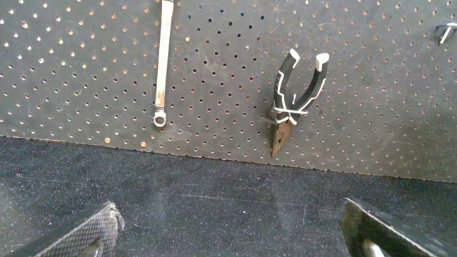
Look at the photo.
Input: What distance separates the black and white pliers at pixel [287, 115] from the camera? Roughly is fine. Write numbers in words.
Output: twelve inches
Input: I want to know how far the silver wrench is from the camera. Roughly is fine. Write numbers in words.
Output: thirteen inches
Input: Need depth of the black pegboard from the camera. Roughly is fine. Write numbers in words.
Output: twelve inches
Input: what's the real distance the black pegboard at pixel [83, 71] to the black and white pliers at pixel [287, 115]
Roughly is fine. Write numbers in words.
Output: eleven inches
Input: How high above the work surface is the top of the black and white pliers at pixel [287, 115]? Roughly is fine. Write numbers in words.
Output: seven inches
